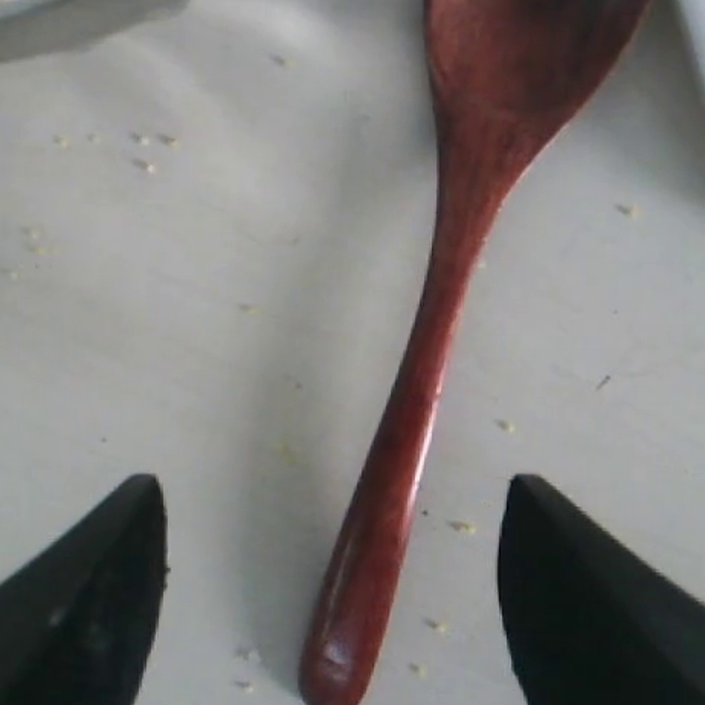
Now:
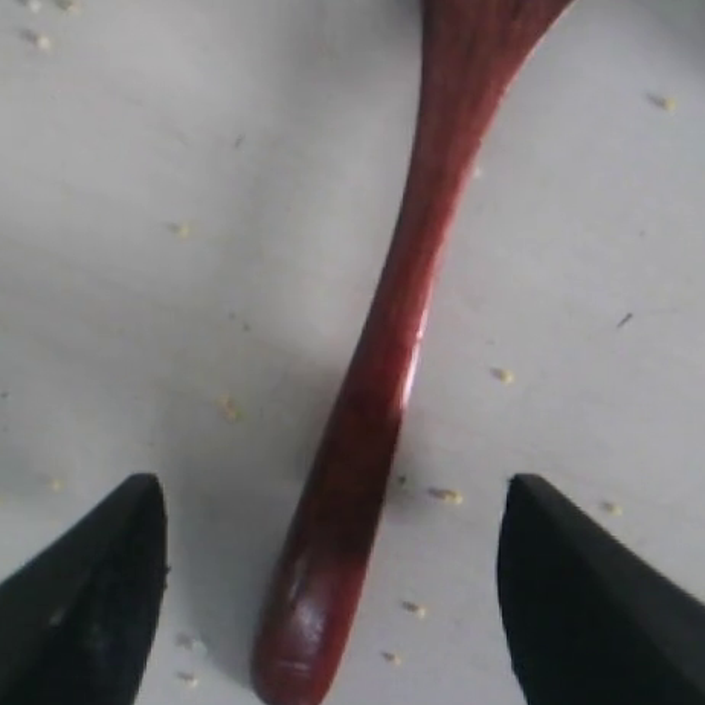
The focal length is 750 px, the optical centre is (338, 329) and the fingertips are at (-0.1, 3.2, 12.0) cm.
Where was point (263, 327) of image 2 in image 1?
[312, 385]
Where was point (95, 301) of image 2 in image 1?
[179, 365]
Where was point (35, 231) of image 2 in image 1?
[136, 310]
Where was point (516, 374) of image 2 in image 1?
[517, 425]
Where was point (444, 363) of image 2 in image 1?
[459, 416]
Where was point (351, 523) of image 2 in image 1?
[383, 545]
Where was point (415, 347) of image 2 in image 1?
[435, 400]
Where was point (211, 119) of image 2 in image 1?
[275, 224]
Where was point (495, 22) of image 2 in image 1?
[493, 153]
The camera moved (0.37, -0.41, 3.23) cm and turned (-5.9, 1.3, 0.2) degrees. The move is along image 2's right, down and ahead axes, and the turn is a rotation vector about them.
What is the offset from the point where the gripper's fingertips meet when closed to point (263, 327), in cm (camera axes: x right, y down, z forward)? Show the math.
Same point in image 1: (312, 385)
Lens distortion: small
With the camera's turn undone = (312, 385) rotated by (5.9, -1.3, -0.2) degrees = (295, 308)
Shift in x = 295 - 263 = 32 px
Pixels from centre = 295 - 338 = -43 px
Depth = (focal length * move right - pixels from centre * move ahead) / shift = (750 * 0.37 - (-43) * 3.23) / 32 = (277.5 - (-138.89)) / 32 = 416.39 / 32 = 13.0 cm
Right of the camera = (x - centre x) * depth / focal length = (263 - 338) * 13.0 / 750 = -1.3 cm
Down from the camera = (y - centre y) * depth / focal length = (327 - 329) * 13.0 / 750 = 0.0 cm
From the fingertips = (right, down, depth) - fingertips = (-1.3, 0.0, 13.0) - (-0.1, 3.2, 12.0) = (-1.2, -3.2, 1.0) cm
Between the fingers? no
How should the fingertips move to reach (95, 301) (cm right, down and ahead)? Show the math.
Same point in image 1: (179, 365)
Lens distortion: small
With the camera's turn undone = (179, 365) rotated by (5.9, -1.3, -0.2) degrees = (161, 288)
Shift in x = 161 - 95 = 66 px
Pixels from centre = 161 - 338 = -177 px
Depth = (focal length * move right - pixels from centre * move ahead) / shift = (750 * 0.37 - (-177) * 3.23) / 66 = (277.5 - (-571.71)) / 66 = 849.21 / 66 = 12.9 cm
Right of the camera = (x - centre x) * depth / focal length = (95 - 338) * 12.9 / 750 = -4.2 cm
Down from the camera = (y - centre y) * depth / focal length = (301 - 329) * 12.9 / 750 = -0.5 cm
From the fingertips = (right, down, depth) - fingertips = (-4.2, -0.5, 12.9) - (-0.1, 3.2, 12.0) = (-4.1, -3.7, 0.9) cm
Between the fingers? no
